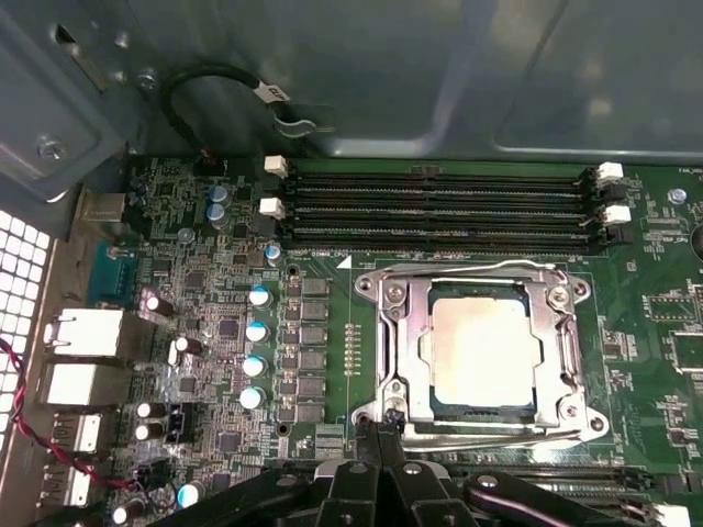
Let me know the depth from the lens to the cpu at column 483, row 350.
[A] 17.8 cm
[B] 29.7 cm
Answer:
A
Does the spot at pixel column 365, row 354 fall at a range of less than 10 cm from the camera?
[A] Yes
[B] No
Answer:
B
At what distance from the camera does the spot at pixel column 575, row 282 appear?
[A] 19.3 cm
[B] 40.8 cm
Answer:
A
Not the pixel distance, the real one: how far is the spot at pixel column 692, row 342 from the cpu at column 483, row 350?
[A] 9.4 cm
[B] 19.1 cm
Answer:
A
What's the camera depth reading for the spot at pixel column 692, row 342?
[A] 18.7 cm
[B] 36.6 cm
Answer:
A
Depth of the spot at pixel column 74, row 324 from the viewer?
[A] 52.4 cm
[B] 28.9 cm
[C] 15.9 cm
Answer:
C
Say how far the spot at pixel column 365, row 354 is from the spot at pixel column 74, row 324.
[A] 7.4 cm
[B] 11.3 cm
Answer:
B
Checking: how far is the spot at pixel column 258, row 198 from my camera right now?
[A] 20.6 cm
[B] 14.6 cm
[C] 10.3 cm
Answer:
A
